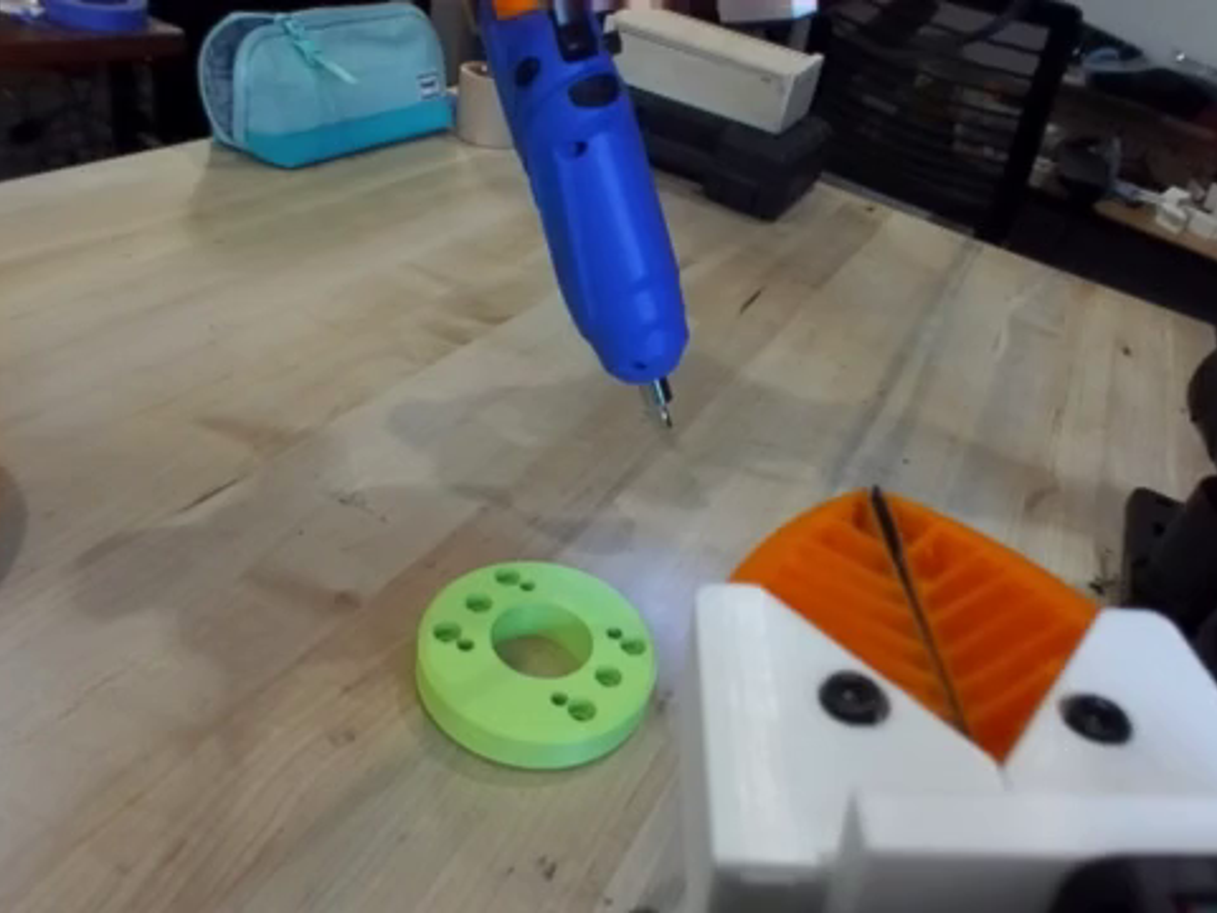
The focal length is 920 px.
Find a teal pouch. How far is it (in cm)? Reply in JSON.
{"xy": [325, 74], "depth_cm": 67.4}
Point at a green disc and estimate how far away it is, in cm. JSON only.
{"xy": [533, 658], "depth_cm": 35.0}
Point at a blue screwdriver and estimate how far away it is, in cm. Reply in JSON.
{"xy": [586, 188], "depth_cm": 30.9}
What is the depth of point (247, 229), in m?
0.567
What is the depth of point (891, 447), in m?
0.528
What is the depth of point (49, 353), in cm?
43.3
